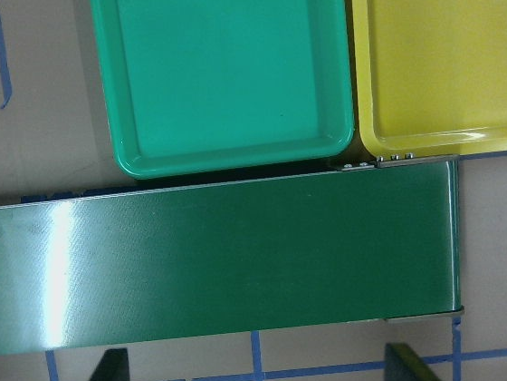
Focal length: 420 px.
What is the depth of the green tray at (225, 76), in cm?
42.9
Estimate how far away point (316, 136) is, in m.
0.46
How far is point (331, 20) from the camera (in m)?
0.43
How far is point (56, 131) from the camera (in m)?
0.47
